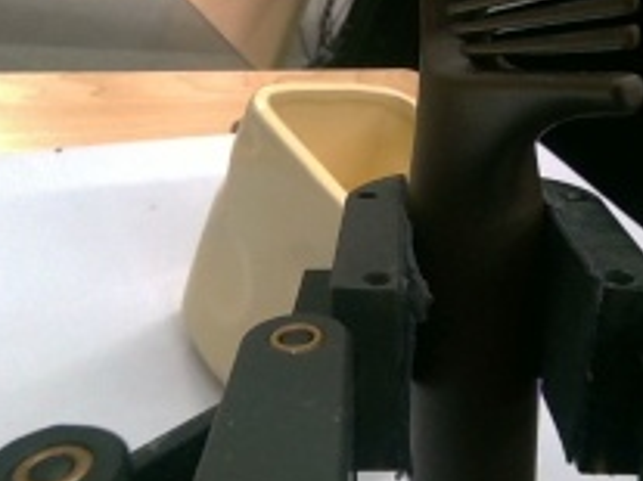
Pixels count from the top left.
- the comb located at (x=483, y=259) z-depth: 0.091 m
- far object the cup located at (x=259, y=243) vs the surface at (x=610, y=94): the cup located at (x=259, y=243)
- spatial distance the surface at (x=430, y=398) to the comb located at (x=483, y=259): 0.023 m
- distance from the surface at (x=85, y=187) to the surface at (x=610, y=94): 0.299 m
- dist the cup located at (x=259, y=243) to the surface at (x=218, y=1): 2.133 m
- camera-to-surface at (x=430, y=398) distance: 0.098 m
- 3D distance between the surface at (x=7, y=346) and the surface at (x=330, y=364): 0.224 m
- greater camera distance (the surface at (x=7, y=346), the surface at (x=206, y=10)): the surface at (x=206, y=10)
